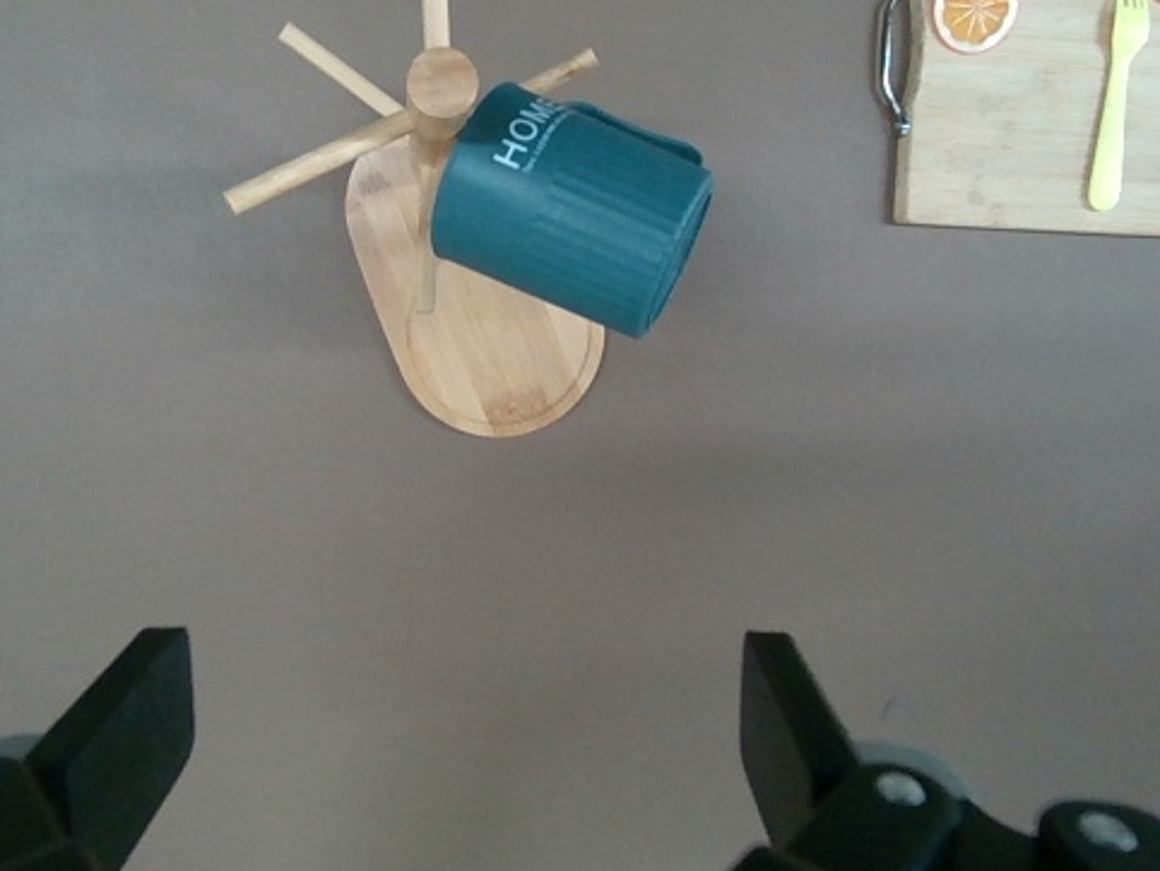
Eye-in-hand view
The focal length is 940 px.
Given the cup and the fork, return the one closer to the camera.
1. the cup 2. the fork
1
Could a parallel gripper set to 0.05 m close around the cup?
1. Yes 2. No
2
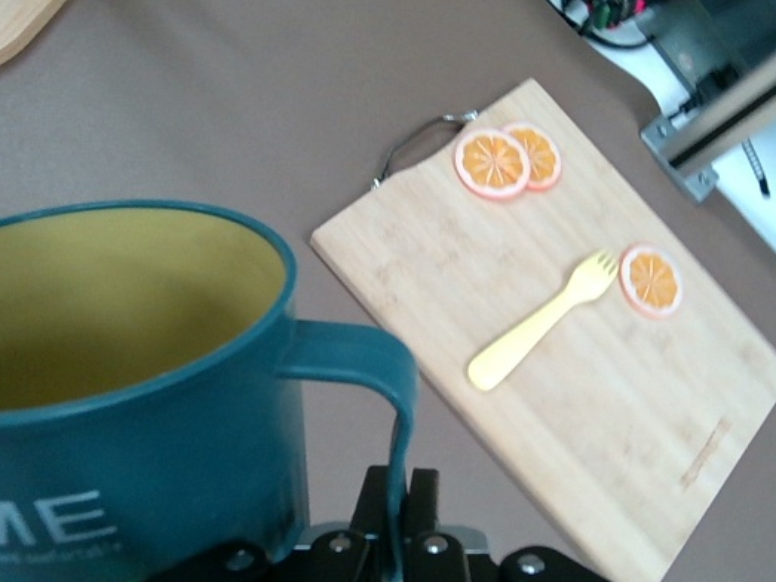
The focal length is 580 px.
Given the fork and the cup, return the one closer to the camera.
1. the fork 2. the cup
2
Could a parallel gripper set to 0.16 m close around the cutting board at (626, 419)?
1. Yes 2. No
2
